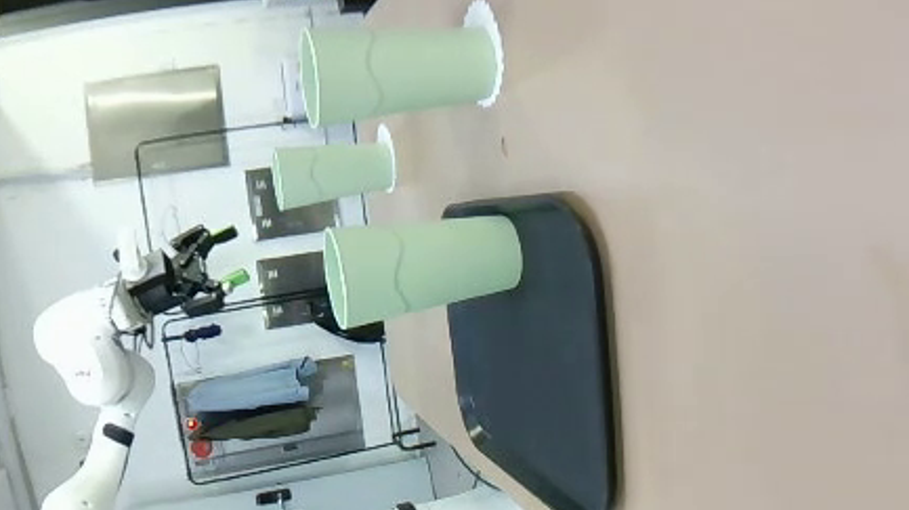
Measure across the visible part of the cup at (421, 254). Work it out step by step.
Real span ≈ 7.0 cm
Endpoints: (417, 225), (430, 308)
Span in the image = √((430 − 417)² + (308 − 225)²) = 84 px
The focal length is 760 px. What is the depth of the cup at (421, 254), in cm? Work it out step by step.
Depth = focal length × real span / span in the image = 760 × 7.0 / 84 = 63.3 cm
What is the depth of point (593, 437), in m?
0.551
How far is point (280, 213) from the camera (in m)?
4.289
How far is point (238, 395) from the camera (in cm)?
429.9
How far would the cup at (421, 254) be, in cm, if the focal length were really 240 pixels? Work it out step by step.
Depth = focal length × real span / span in the image = 240 × 7.0 / 84 = 20.0 cm
